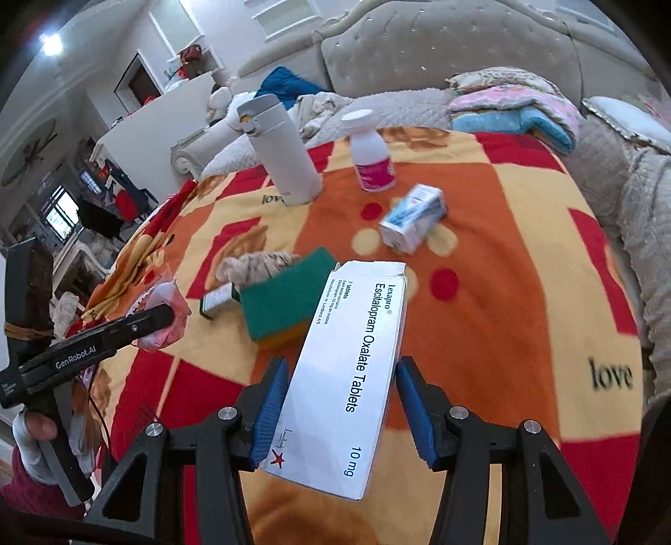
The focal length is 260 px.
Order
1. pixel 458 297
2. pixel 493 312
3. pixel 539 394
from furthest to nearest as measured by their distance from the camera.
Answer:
pixel 458 297 → pixel 493 312 → pixel 539 394

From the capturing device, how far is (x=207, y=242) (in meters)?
0.405

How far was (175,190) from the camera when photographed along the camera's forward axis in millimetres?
1426

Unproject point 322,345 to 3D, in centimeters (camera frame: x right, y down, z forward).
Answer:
(-0.7, 2.2, 12.0)

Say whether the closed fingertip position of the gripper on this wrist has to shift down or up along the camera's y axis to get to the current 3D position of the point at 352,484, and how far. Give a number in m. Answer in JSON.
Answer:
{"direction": "down", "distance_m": 0.033}

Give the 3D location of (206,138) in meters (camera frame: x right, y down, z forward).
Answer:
(-0.892, -1.088, 1.349)

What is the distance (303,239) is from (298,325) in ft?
0.444

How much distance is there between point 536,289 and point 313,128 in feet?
3.846

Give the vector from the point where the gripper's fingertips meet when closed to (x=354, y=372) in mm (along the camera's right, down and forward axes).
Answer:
(6, -5, -22)

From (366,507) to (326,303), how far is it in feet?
0.456

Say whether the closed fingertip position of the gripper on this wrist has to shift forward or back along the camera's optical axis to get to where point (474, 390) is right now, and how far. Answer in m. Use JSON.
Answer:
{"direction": "forward", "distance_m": 0.022}

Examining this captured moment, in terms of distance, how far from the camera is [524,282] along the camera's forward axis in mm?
175

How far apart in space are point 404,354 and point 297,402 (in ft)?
0.351

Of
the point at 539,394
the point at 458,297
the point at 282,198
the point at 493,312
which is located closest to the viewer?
the point at 539,394

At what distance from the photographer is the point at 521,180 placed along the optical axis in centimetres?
24.6

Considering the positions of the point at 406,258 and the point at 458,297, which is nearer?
the point at 458,297

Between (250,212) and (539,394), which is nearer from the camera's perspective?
(539,394)

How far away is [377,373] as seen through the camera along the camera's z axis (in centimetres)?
10.5

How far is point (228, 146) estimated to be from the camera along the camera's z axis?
129.5 centimetres

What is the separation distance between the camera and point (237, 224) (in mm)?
402

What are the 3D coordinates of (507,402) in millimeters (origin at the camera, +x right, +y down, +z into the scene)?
(114, 70, 136)

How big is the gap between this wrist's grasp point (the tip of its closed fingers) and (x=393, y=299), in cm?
4.5

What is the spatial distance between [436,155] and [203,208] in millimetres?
494

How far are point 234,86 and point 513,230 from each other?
2.199m

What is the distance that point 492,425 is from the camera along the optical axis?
67 millimetres

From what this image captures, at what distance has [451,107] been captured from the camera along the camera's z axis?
65.9 centimetres

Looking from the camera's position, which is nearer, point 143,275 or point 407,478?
point 407,478
